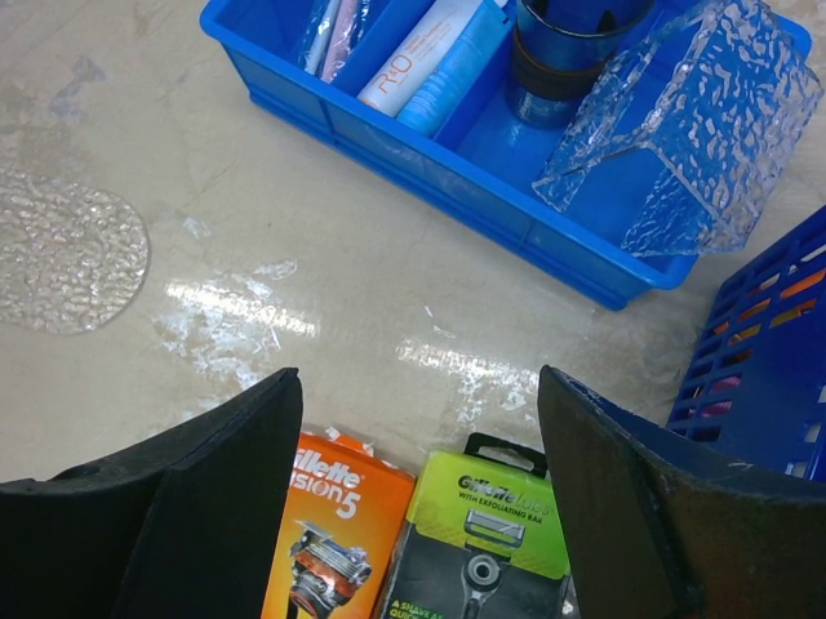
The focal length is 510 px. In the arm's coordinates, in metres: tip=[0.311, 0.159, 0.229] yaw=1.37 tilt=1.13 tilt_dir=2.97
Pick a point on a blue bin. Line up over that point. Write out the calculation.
Blue bin: at (478, 170)
Going straight down, the gripper lands at: (435, 419)
Offset right in the image ≈ 0.028 m
Offset up in the image ≈ 0.138 m
Image right, in the arm's axes = (cos(yaw), sin(yaw)) = (cos(1.37), sin(1.37)) = (0.199, 0.980)
Image up, in the arm's axes = (-sin(yaw), cos(yaw)) = (-0.980, 0.199)
Move = offset right · image right + offset up · image up = 0.028 · (0.199, 0.980) + 0.138 · (-0.980, 0.199) = (-0.130, 0.055) m
Goal = tip + move = (0.311, 0.159) + (-0.130, 0.055) = (0.181, 0.214) m
Length of the move = √((-0.130)² + 0.055²) = 0.141 m
Lined up before the move (within 0.02 m)? 0.141 ≥ 0.02, so no
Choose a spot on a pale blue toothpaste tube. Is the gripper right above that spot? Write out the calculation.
Pale blue toothpaste tube: at (483, 35)
Going straight down, the gripper lands at: (435, 419)
Offset right in the image ≈ 0.038 m
Offset up in the image ≈ 0.284 m
Image right, in the arm's axes = (cos(yaw), sin(yaw)) = (cos(1.37), sin(1.37)) = (0.199, 0.980)
Image up, in the arm's axes = (-sin(yaw), cos(yaw)) = (-0.980, 0.199)
Move = offset right · image right + offset up · image up = 0.038 · (0.199, 0.980) + 0.284 · (-0.980, 0.199) = (-0.271, 0.094) m
Goal = tip + move = (0.311, 0.159) + (-0.271, 0.094) = (0.040, 0.253) m
Length of the move = √((-0.271)² + 0.094²) = 0.287 m
Lined up (within 0.02 m)? 0.287 ≥ 0.02, so no
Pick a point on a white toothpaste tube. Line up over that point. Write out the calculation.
White toothpaste tube: at (436, 31)
Going straight down, the gripper lands at: (435, 419)
Offset right in the image ≈ 0.003 m
Offset up in the image ≈ 0.288 m
Image right, in the arm's axes = (cos(yaw), sin(yaw)) = (cos(1.37), sin(1.37)) = (0.199, 0.980)
Image up, in the arm's axes = (-sin(yaw), cos(yaw)) = (-0.980, 0.199)
Move = offset right · image right + offset up · image up = 0.003 · (0.199, 0.980) + 0.288 · (-0.980, 0.199) = (-0.282, 0.060) m
Goal = tip + move = (0.311, 0.159) + (-0.282, 0.060) = (0.029, 0.219) m
Length of the move = √((-0.282)² + 0.060²) = 0.288 m
Lined up before the move (within 0.02 m)? 0.288 ≥ 0.02, so no
